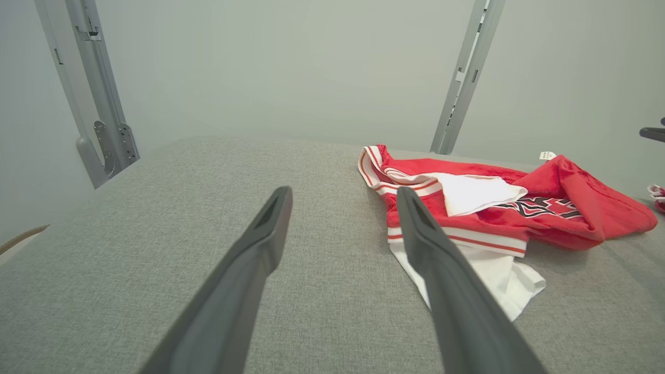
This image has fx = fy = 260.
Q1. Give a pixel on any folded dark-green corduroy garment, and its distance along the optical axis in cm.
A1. No folded dark-green corduroy garment visible

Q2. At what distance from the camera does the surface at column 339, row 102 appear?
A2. 76.3 cm

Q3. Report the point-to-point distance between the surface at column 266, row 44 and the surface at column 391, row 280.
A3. 68.3 cm

